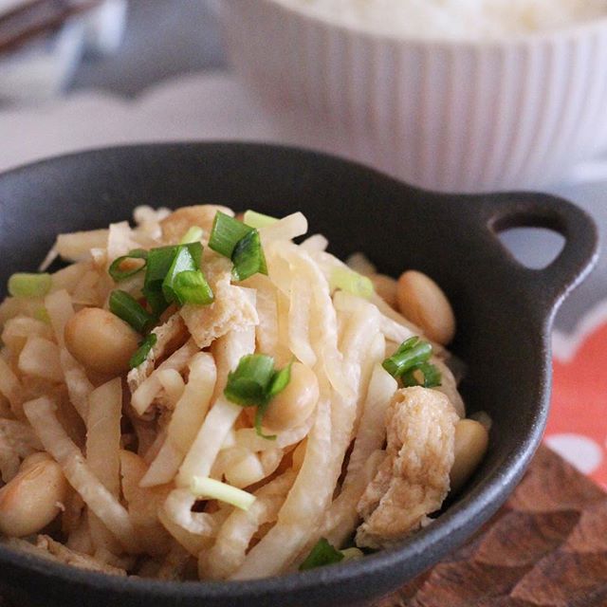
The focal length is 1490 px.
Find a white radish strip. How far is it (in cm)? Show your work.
Position in the image: (314, 466)
Endpoints: (265, 576), (375, 320)
Apparent size = sqrt((375 - 265)^2 + (576 - 320)^2) = 279 px
Actual size: about 4.7 cm
Distance = focal length * actual size / apparent size = 1490 * 4.7 / 279 = 25.1 cm
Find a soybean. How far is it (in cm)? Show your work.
Position in the image: (101, 340)
Endpoints: (68, 321), (129, 358)
Apparent size = sqrt((129 - 68)^2 + (358 - 321)^2) = 71 px
Actual size: about 1.3 cm
Distance = focal length * actual size / apparent size = 1490 * 1.3 / 71 = 27.3 cm
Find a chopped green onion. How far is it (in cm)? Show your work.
Position in the image: (256, 385)
Endpoints: (257, 434), (259, 354)
Apparent size = sqrt((259 - 257)^2 + (434 - 354)^2) = 80 px
Actual size: about 1.4 cm
Distance = focal length * actual size / apparent size = 1490 * 1.4 / 80 = 26.1 cm
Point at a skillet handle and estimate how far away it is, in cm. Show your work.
Position in the image: (552, 220)
Endpoints: (506, 193), (579, 283)
Apparent size = sqrt((579 - 506)^2 + (283 - 193)^2) = 116 px
Actual size: about 2.3 cm
Distance = focal length * actual size / apparent size = 1490 * 2.3 / 116 = 29.5 cm
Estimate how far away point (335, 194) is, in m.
0.32
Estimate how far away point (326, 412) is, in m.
0.26
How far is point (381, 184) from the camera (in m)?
0.32
